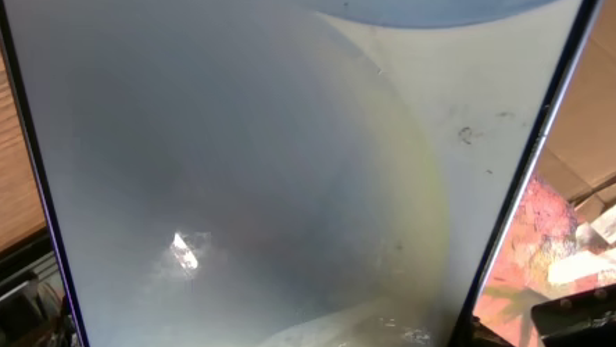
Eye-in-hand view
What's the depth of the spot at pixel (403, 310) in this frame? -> 8 centimeters
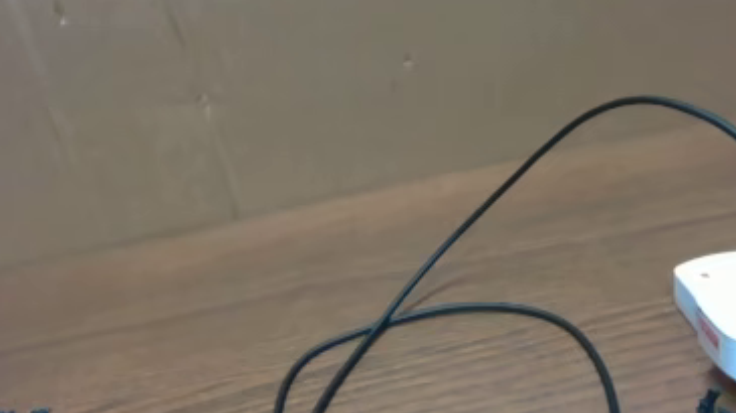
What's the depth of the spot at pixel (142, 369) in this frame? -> 46 centimeters
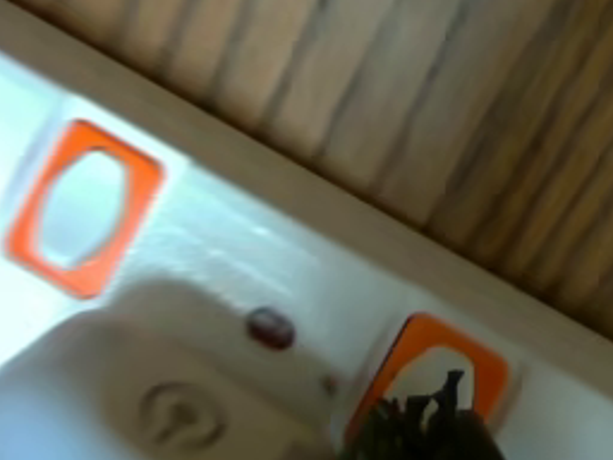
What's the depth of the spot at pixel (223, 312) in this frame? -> 11 centimeters
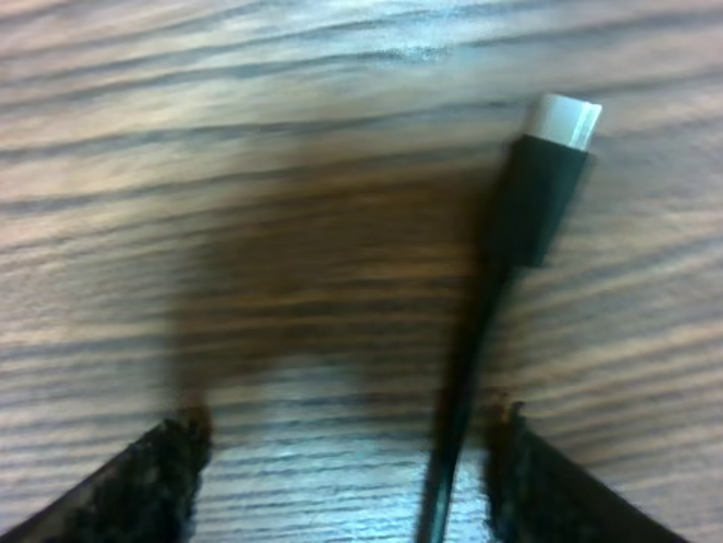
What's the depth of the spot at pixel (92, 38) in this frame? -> 8 centimeters
